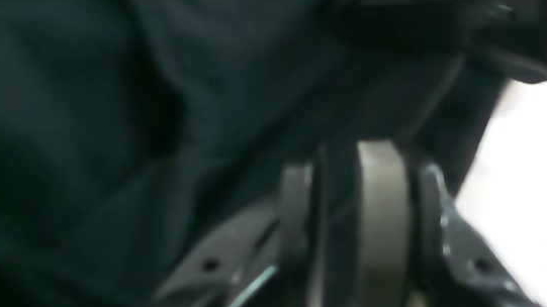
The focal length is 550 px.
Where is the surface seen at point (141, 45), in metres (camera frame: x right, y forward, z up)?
(-0.039, 0.178, 0.032)

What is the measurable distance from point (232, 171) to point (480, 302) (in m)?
0.13

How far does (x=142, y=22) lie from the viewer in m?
0.18

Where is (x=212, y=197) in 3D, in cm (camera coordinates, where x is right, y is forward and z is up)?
(-1.9, 18.3, -1.5)

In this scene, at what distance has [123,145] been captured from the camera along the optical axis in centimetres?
17.1

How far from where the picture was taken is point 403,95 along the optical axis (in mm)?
219

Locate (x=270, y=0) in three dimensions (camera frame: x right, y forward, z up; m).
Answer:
(0.000, 0.196, 0.052)

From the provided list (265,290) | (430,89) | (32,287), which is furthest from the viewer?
(430,89)

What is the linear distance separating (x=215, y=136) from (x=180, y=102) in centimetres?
1.5

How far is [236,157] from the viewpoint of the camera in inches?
7.40

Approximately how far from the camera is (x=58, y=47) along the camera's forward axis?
167 mm

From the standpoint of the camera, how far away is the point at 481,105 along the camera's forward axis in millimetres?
240

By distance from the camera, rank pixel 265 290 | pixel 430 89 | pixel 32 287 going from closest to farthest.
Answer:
pixel 265 290, pixel 32 287, pixel 430 89

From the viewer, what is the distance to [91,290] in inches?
5.99

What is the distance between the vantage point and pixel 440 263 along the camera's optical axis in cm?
7.9

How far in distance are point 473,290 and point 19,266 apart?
0.404 feet

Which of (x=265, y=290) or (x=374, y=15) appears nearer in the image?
(x=265, y=290)

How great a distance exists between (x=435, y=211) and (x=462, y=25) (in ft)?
0.35

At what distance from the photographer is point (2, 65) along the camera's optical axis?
0.16 m

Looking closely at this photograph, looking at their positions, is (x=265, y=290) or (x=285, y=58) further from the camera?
(x=285, y=58)

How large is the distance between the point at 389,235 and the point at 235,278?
2.6 centimetres

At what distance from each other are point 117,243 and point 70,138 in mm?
32
